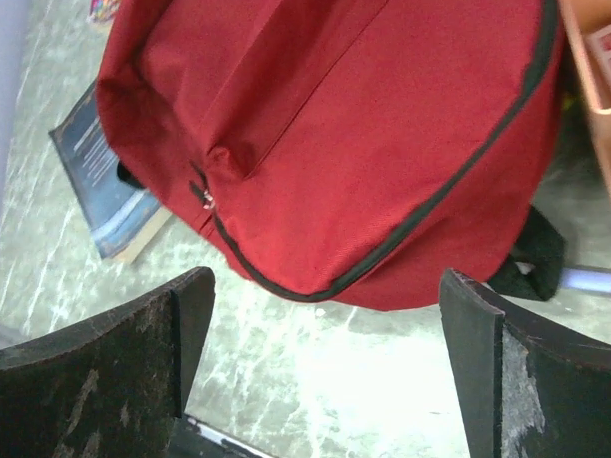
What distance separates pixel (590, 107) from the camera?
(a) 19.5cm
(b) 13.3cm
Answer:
a
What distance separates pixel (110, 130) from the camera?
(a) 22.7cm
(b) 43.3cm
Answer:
b
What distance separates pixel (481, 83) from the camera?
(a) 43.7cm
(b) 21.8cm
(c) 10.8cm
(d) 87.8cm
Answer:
b
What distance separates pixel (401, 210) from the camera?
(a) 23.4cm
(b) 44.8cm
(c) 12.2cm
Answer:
a
